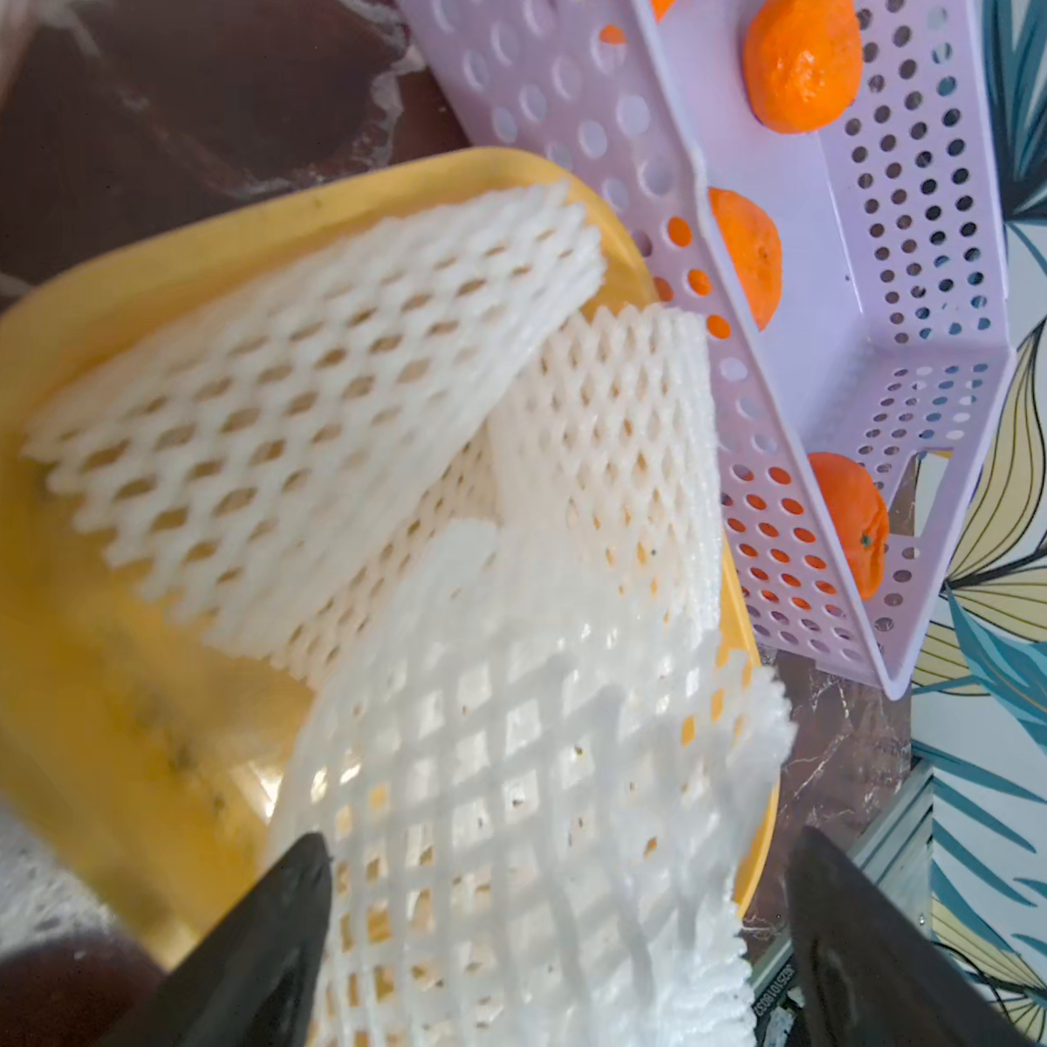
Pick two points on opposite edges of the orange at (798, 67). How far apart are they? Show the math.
Physical size ≈ 5.8 cm
Opposite edges: (742, 67), (862, 67)
Apparent size = 862 − 742 = 120 px
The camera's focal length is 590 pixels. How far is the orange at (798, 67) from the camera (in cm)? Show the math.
Distance = focal length × physical size ÷ apparent size = 590 × 5.8 ÷ 120 = 28.5 cm
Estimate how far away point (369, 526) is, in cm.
11.4
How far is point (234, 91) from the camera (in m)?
0.149
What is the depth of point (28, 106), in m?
0.122
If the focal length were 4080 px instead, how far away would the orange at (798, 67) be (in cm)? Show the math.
Distance = focal length × physical size ÷ apparent size = 4080 × 5.8 ÷ 120 = 197.2 cm
